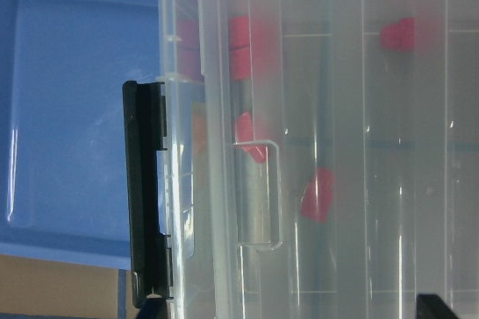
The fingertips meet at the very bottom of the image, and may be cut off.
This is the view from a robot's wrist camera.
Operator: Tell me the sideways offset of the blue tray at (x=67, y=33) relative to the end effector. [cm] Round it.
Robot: 24 centimeters left.
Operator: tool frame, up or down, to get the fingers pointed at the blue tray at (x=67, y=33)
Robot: Up.
